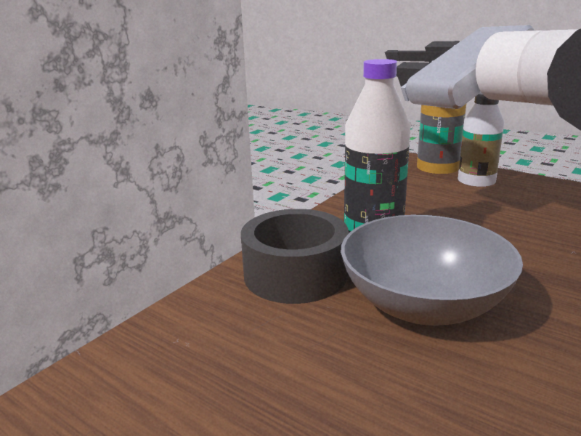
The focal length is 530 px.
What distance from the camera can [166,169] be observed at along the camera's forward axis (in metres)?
0.912

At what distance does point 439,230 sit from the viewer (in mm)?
510

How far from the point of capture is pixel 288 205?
2756mm

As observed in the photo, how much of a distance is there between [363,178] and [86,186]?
47.3 centimetres

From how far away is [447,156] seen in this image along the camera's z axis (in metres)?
0.750

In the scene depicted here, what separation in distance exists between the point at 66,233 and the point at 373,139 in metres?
0.514

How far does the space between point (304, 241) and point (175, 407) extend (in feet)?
0.753

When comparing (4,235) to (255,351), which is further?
(4,235)

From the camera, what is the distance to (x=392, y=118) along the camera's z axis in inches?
18.96

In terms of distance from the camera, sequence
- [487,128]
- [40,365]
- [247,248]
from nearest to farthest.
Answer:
1. [247,248]
2. [487,128]
3. [40,365]

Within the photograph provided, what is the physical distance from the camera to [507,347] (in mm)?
410

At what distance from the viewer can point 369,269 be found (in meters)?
0.490

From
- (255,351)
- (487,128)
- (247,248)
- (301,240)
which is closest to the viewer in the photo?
(255,351)

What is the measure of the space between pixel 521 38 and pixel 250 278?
0.325 metres

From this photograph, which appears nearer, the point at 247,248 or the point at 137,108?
the point at 247,248

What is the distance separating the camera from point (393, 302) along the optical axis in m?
0.401

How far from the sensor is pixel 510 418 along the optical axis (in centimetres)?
34.6

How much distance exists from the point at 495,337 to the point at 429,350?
0.189 feet

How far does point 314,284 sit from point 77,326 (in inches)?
20.69

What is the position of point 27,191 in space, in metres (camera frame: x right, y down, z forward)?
(-0.357, -0.036, 0.720)

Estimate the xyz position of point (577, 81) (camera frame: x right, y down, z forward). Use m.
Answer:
(0.220, -0.104, 0.407)

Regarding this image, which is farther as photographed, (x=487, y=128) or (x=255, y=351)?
(x=487, y=128)

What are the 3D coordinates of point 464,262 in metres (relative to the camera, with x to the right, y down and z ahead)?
(0.161, 0.041, 0.493)
